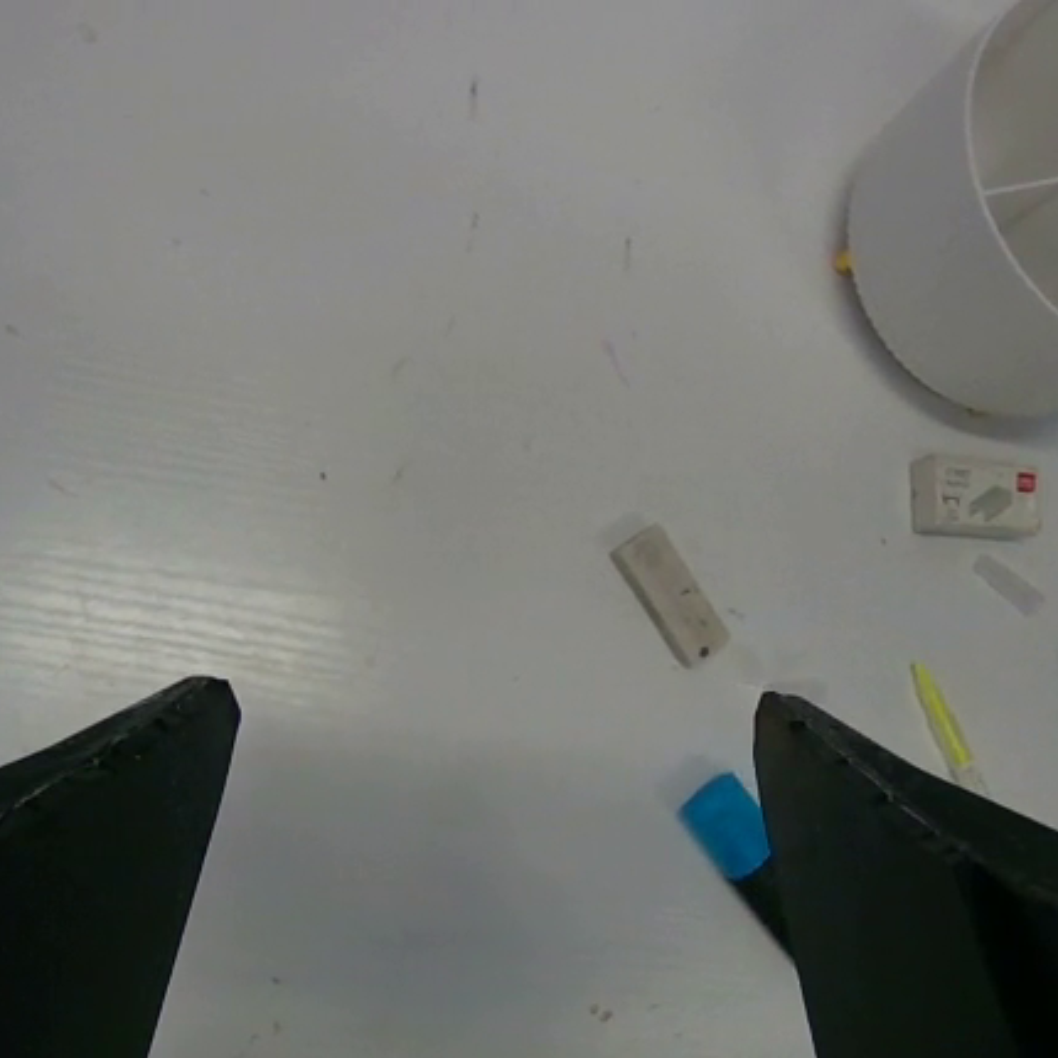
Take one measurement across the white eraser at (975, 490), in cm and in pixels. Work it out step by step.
Actual span ≈ 3.3 cm
Opposite edges: (975, 458), (975, 537)
Span in pixels = 537 - 458 = 79 px
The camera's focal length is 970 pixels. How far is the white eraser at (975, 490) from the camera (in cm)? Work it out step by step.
Depth = focal length × actual span / span in pixels = 970 × 3.3 / 79 = 40.5 cm
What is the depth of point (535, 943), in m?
0.351
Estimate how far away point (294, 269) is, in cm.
35.5
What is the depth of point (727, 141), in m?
0.410
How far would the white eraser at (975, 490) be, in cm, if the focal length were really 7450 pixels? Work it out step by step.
Depth = focal length × actual span / span in pixels = 7450 × 3.3 / 79 = 311.2 cm
